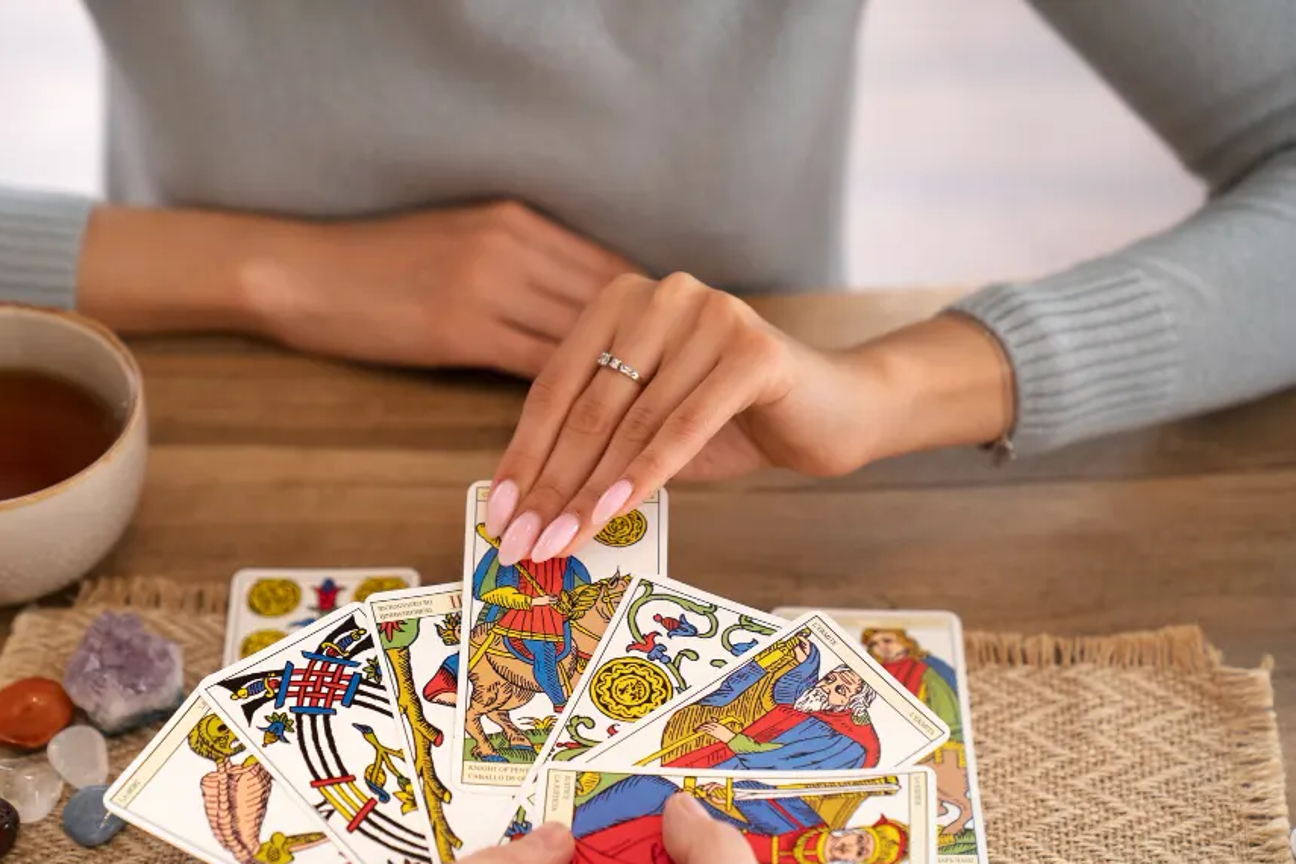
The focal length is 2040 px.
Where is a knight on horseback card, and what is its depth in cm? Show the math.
Pixel: (537, 634)
Edges: (458, 782), (661, 491)
Apparent size = √((661 - 458)² + (782 - 491)²) = 355 px
Real size ≈ 11.2 cm
Distance = focal length × real size / apparent size = 2040 × 11.2 / 355 = 64.4 cm
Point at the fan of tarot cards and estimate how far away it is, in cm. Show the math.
Pixel: (567, 737)
Edges: (167, 725), (967, 749)
Apparent size = √((967 - 167)² + (749 - 725)²) = 800 px
Real size ≈ 24.2 cm
Distance = focal length × real size / apparent size = 2040 × 24.2 / 800 = 61.7 cm
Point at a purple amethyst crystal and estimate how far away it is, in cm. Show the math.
Pixel: (125, 673)
Edges: (84, 638), (170, 713)
Apparent size = √((170 - 84)² + (713 - 638)²) = 114 px
Real size ≈ 3.7 cm
Distance = focal length × real size / apparent size = 2040 × 3.7 / 114 = 66.2 cm
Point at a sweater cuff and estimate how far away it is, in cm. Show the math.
Pixel: (1081, 352)
Edges: (951, 309), (1178, 379)
Apparent size = √((1178 - 951)² + (379 - 309)²) = 238 px
Real size ≈ 8.6 cm
Distance = focal length × real size / apparent size = 2040 × 8.6 / 238 = 73.7 cm
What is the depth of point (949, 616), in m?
0.688
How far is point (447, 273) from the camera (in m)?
0.772
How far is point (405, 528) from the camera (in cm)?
72.2
